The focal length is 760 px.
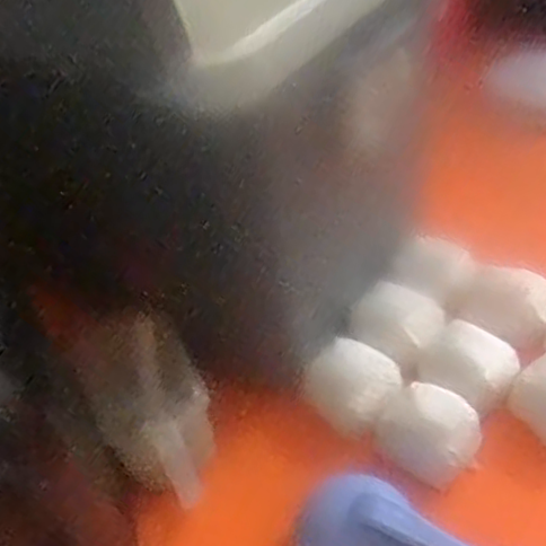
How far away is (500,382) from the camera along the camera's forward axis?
0.633 meters

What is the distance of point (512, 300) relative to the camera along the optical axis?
0.699 m

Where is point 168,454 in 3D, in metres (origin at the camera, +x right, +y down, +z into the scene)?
(-0.078, 0.137, 0.586)

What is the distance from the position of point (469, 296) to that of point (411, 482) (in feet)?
0.650

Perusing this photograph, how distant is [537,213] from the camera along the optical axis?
1.250 m

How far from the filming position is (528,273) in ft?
2.295

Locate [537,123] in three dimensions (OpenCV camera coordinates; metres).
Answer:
(0.380, -0.215, 1.057)

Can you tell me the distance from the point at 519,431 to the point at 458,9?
0.523 m

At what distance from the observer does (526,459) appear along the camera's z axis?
636 mm

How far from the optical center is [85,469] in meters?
0.575

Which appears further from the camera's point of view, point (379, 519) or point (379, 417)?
point (379, 417)

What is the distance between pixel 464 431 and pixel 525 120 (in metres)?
0.615

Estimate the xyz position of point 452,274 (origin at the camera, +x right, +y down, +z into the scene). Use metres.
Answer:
(0.176, 0.002, 0.727)

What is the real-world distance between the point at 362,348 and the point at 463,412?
0.370ft

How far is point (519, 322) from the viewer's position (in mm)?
704

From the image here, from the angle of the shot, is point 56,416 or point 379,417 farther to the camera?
point 379,417

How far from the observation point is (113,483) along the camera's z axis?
0.587 meters

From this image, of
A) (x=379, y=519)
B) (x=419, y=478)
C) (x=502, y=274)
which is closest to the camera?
(x=379, y=519)

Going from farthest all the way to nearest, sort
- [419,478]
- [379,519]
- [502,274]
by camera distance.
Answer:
[502,274] → [419,478] → [379,519]

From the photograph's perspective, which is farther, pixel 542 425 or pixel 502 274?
pixel 502 274

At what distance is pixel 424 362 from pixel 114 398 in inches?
10.84

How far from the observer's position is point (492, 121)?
1.089 meters

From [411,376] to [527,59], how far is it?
0.526 metres
